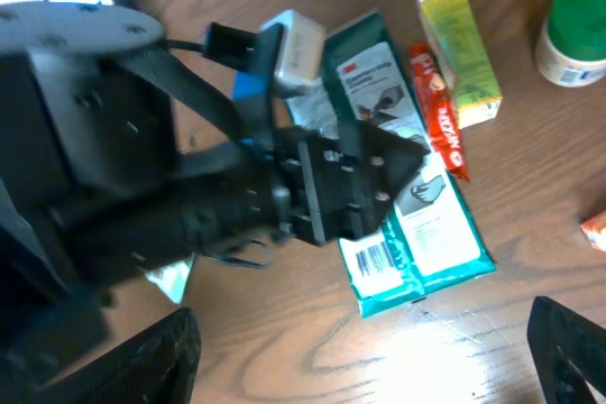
Operator: Along the approach axis only, how far from the fingertips to the green pouch? Reply in plain English.
Robot: The approach-axis offset between the TCP and the green pouch is 22.9 centimeters.
Operator: how far is the white barcode strip at (375, 262) in front of gripper along the direction its pointing
Reply in plain English.
Robot: To be level with the white barcode strip at (375, 262), the gripper must still advance 23.7 centimeters.
Operator: Find how much the red snack bar at (430, 88) is above or below the end effector axis, per the wrist camera. Reply in plain English.
Robot: In the gripper's own frame, the red snack bar at (430, 88)'s up/down displacement from the approach line is 2.3 centimeters up.
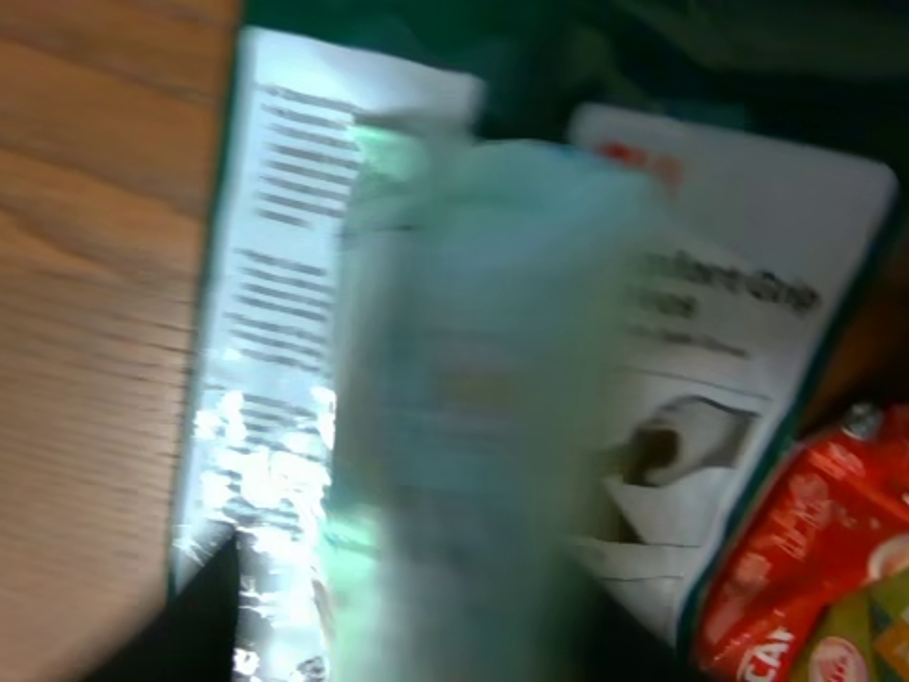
Operator: Along the approach axis only, how far from the fingertips to the packet at (858, 512)? Reply in plain English.
Robot: The approach-axis offset between the TCP and the packet at (858, 512) is 2.8 centimeters.
